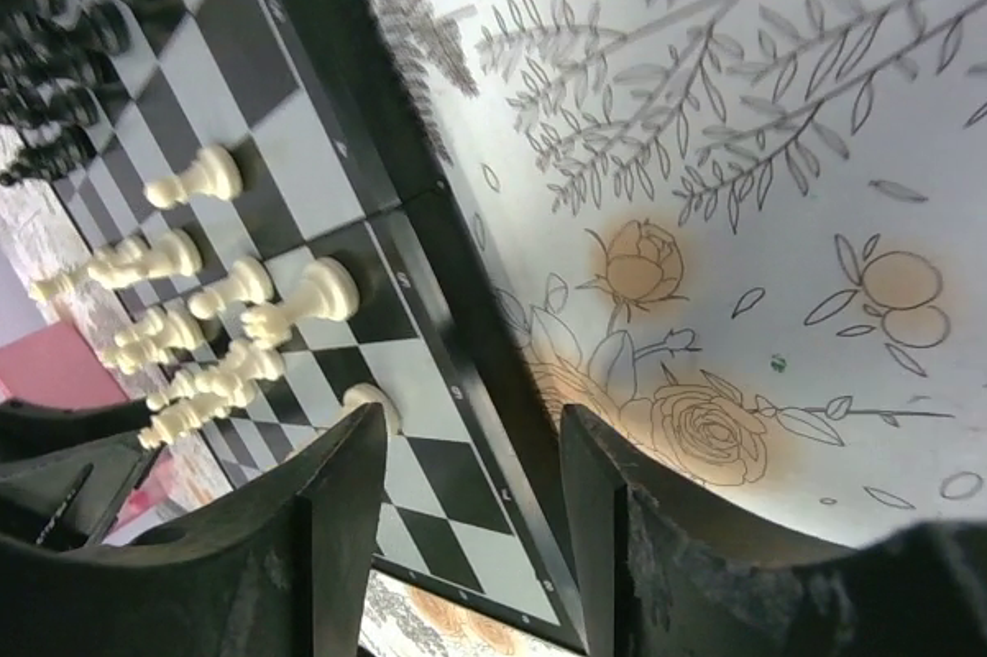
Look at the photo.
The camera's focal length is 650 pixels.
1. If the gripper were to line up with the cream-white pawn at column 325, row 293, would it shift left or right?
left
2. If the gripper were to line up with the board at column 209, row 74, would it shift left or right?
left
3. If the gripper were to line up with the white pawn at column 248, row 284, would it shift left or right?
left
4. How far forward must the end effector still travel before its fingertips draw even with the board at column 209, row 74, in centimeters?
approx. 8.2cm
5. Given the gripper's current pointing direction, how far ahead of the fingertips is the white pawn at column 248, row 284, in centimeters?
approx. 6.5cm
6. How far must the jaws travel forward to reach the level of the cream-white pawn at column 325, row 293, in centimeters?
approx. 3.8cm
